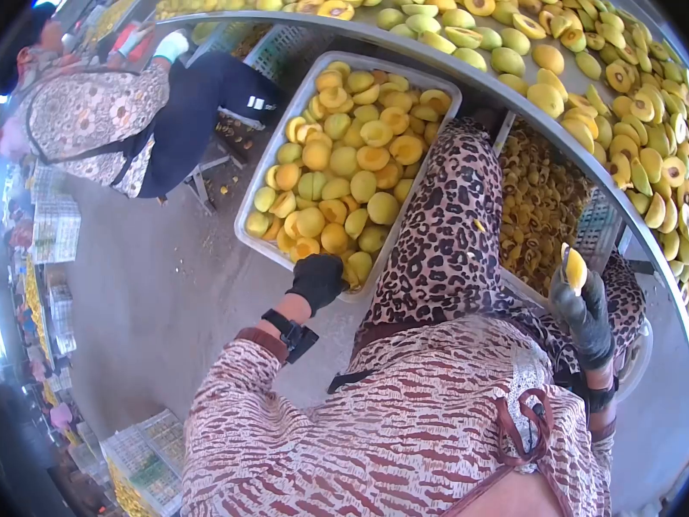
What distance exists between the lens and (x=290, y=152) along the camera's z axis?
0.565m

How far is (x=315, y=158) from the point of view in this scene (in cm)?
54.1

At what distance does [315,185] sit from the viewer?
1.784 ft

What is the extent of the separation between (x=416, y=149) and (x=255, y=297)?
2.249 ft

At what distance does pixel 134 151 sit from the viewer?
0.474m

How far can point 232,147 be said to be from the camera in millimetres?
899

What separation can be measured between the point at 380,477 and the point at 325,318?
0.715 m

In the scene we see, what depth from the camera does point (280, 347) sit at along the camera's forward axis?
0.371 metres

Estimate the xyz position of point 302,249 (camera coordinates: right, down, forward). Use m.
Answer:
(-0.091, -0.019, 0.575)

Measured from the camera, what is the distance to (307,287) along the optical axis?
43.6 cm

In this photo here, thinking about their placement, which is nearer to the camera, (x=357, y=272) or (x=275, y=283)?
(x=357, y=272)

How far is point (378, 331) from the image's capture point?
0.378 meters

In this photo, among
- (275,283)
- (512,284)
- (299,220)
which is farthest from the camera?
(275,283)

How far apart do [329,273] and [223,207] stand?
0.691m

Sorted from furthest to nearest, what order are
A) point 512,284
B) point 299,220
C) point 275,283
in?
point 275,283
point 299,220
point 512,284

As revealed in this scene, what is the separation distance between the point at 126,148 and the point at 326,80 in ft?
1.729

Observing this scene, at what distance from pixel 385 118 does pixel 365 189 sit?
163 mm

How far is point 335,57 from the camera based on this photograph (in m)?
0.510

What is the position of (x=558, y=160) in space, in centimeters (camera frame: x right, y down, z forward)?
(59.3, -27.7, 51.3)

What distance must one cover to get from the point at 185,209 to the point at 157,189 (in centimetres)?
36.5

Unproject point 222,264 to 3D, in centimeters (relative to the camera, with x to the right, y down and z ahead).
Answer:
(-46.2, 2.0, 92.9)

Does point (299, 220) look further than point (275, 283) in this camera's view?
No
